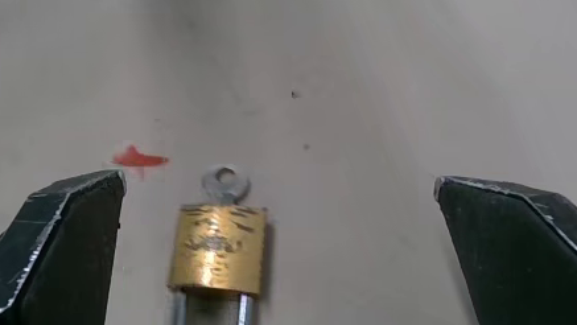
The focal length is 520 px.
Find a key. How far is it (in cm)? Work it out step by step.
Position in the image: (225, 182)
Endpoints: (201, 185), (250, 185)
Size in the image = 250 - 201 = 49 px
Physical size ≈ 1.2 cm
Distance from the camera = focal length · physical size / size in the image = 520 · 1.2 / 49 = 12.7 cm
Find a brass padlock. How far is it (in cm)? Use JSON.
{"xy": [217, 252], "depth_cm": 11.3}
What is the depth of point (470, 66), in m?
0.146
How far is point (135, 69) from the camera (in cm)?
15.4
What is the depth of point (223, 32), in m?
0.160
